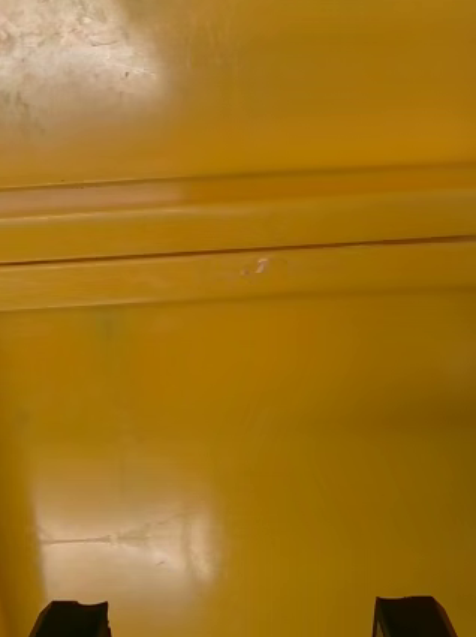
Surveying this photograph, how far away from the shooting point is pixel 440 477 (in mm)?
284

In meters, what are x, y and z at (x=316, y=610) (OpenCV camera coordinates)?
(0.042, 0.157, 0.308)

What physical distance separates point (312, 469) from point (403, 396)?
57 millimetres

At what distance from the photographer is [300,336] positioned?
26.4 cm

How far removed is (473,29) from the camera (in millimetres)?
229

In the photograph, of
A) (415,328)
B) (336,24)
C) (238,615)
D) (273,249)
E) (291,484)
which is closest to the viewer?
(273,249)

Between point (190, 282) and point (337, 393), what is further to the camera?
point (337, 393)

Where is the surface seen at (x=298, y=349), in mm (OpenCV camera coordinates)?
(27, 14, 266)

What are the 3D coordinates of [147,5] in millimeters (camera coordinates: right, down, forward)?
(-34, -119, 228)

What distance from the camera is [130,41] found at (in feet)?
0.76

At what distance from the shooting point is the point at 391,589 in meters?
0.30

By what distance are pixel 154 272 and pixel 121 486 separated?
0.14 m

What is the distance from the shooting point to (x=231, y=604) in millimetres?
307

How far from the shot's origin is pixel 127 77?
235 millimetres

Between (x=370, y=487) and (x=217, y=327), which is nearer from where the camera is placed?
(x=217, y=327)

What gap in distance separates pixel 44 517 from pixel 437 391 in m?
0.20

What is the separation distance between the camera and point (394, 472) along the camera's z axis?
0.930 ft

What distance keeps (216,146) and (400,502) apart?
0.19 metres

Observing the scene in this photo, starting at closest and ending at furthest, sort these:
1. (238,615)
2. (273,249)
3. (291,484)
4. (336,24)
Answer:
(273,249) < (336,24) < (291,484) < (238,615)

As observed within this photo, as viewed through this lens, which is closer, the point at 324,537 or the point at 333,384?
the point at 333,384

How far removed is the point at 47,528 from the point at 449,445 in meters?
0.20

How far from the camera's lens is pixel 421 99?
0.775 feet

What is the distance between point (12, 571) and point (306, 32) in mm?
293
